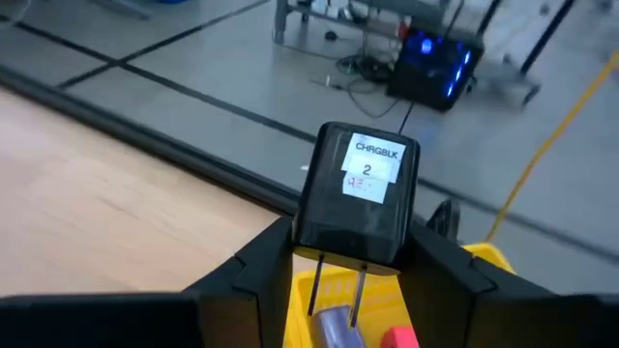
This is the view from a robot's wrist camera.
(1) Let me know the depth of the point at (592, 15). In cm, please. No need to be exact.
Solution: ~375 centimetres
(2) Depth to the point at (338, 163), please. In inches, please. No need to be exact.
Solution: ~3 inches
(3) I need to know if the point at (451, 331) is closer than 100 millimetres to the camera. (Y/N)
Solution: Y
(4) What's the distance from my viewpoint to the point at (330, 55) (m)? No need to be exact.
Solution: ~2.66 metres
